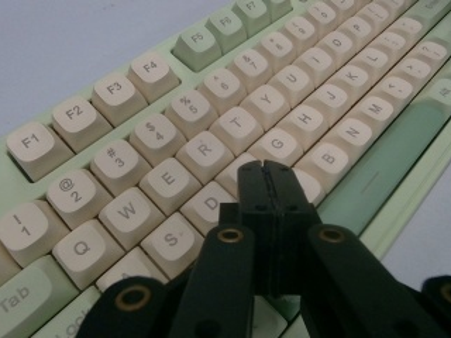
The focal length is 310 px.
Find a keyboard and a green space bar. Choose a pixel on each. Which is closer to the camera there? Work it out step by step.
Keyboard: at (343, 88), depth ≈ 14.7 cm
Green space bar: at (348, 207), depth ≈ 11.6 cm
Compare the depths: 11.6 < 14.7
Closer: green space bar
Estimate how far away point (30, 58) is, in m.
0.192
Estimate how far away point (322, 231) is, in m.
0.069
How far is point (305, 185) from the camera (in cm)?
11.8
